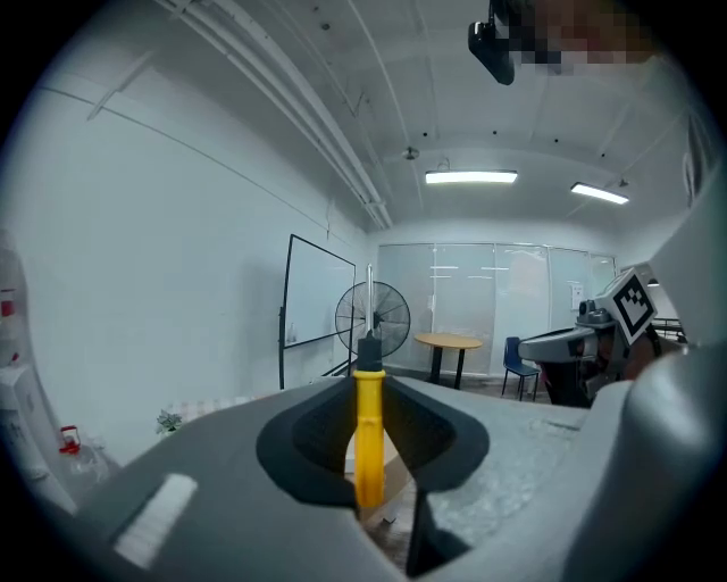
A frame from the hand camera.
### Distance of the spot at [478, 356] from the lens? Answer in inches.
96.0

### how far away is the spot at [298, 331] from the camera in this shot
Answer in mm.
1318

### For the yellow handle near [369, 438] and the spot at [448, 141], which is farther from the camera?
spot at [448, 141]

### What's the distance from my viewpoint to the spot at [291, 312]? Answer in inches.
49.1

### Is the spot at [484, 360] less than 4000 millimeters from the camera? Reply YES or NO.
YES

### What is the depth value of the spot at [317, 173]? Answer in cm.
186.2

